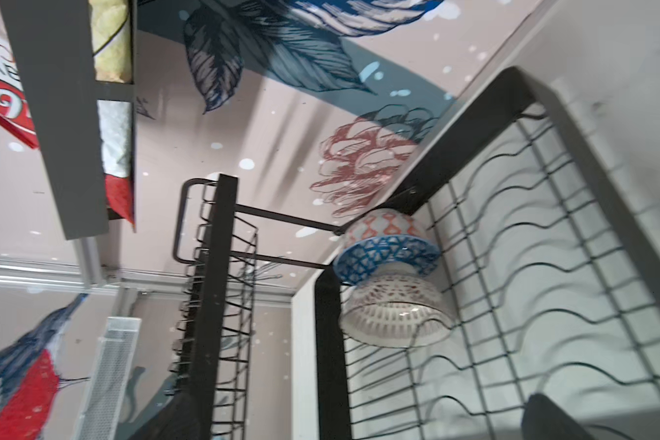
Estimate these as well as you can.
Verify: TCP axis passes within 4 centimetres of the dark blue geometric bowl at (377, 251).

no

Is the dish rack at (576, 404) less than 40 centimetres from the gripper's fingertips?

yes

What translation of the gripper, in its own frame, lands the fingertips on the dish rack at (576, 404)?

14.8 centimetres right, 11.7 centimetres down, 8.4 centimetres forward

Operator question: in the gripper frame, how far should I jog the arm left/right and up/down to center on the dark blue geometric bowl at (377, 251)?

2.0 centimetres right, 8.7 centimetres down

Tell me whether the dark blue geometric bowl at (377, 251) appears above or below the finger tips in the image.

above

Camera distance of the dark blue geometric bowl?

33.2 centimetres

